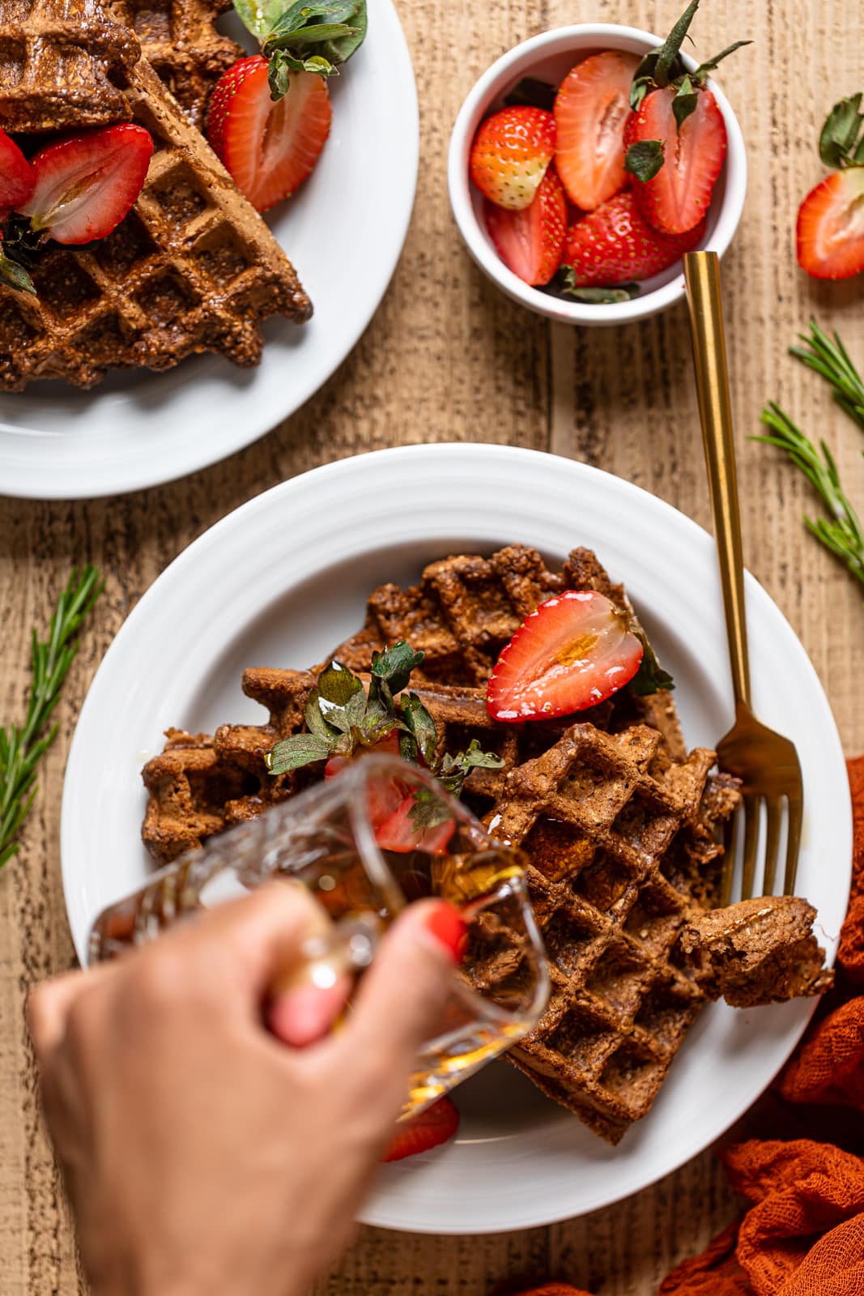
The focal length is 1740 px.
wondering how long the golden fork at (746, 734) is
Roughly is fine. About 20 cm.
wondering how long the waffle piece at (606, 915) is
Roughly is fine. About 12 cm.
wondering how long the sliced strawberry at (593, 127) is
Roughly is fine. About 5 cm.
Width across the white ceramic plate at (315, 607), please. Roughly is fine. About 25 cm.
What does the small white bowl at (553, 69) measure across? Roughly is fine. About 9 cm.
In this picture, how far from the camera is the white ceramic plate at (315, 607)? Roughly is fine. About 57 cm.
